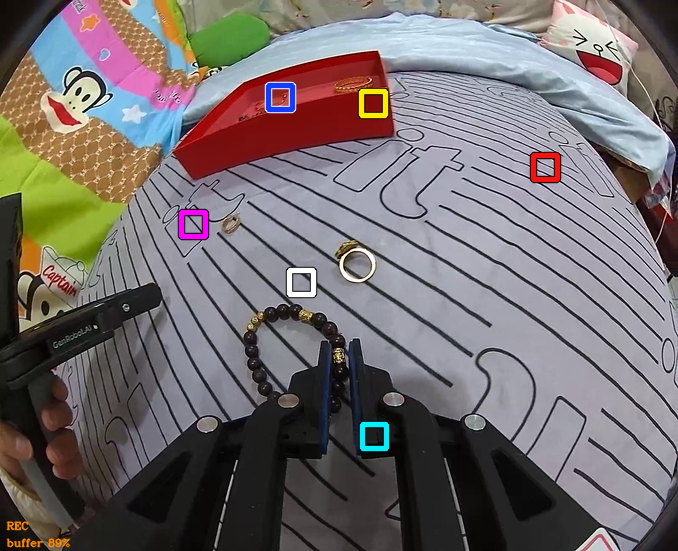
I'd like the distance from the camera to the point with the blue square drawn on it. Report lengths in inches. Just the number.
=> 13.7
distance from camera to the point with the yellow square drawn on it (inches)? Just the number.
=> 7.2
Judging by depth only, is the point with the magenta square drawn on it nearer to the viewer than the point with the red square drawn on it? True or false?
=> false
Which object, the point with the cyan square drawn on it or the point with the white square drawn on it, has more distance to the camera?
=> point with the white square drawn on it
